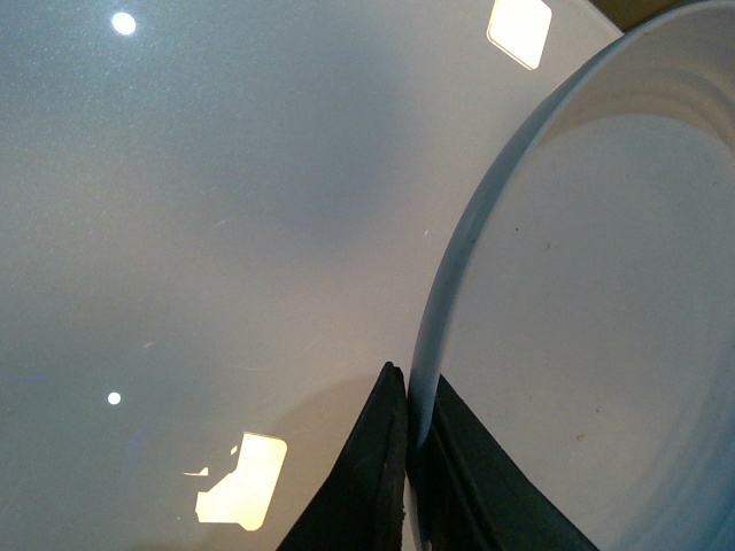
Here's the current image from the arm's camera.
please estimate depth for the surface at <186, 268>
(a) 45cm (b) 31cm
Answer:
(b)
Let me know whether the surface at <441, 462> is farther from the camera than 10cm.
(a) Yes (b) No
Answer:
(b)
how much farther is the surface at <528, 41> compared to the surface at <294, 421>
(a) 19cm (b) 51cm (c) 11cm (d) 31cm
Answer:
(c)
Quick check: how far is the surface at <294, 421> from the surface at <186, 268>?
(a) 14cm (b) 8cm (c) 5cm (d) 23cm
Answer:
(a)
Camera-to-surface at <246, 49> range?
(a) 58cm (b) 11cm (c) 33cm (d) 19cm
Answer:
(c)
